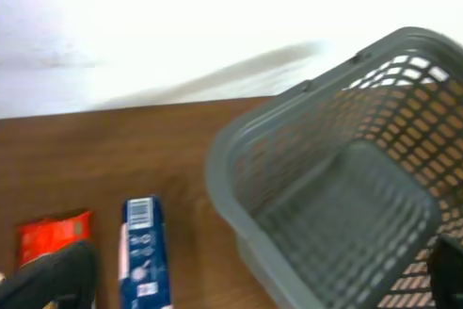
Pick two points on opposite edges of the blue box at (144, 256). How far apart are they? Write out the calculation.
Physical span ≈ 6.0 cm
Opposite edges: (119, 258), (165, 255)
Apparent span = √((165 − 119)² + (258 − 255)²) = 46 px
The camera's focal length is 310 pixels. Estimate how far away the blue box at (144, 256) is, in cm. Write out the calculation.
Depth = focal length × physical span ÷ apparent span = 310 × 6.0 ÷ 46 = 40.4 cm
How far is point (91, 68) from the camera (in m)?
0.525
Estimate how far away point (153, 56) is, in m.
0.537
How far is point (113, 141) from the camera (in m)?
0.577
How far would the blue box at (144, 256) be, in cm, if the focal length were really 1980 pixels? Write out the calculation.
Depth = focal length × physical span ÷ apparent span = 1980 × 6.0 ÷ 46 = 258.3 cm
